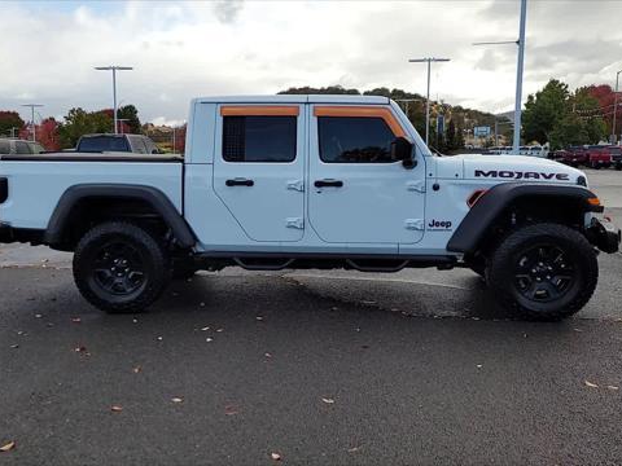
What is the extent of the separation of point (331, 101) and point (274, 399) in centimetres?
288

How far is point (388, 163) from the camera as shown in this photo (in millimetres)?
5628

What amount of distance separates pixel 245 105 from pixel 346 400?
9.76ft

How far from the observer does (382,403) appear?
3877 mm

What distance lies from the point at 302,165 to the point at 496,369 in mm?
2409

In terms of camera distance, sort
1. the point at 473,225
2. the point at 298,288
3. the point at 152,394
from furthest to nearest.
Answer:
the point at 298,288 → the point at 473,225 → the point at 152,394

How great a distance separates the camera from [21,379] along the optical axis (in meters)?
4.26

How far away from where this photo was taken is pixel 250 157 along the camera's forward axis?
18.7 ft

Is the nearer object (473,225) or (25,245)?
(473,225)

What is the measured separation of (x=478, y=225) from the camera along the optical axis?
5.47m

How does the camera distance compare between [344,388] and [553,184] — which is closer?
[344,388]

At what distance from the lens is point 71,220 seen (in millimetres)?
5835

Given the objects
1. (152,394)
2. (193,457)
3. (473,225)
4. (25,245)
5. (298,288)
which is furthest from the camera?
(25,245)

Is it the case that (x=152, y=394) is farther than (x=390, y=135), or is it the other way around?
(x=390, y=135)

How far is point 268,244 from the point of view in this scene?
18.8ft

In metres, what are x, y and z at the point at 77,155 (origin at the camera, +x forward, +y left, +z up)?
(5.87, 2.18, 0.72)

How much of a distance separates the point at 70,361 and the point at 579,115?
84.9m

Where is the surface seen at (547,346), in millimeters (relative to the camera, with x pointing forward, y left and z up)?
(5012, -1879, -901)

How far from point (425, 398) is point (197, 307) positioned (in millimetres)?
2893

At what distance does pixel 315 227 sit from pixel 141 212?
1.70 meters

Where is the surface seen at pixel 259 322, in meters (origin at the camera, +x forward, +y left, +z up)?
(5.62, 0.46, -0.80)

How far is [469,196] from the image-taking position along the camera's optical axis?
560cm

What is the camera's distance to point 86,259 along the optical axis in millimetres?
5749
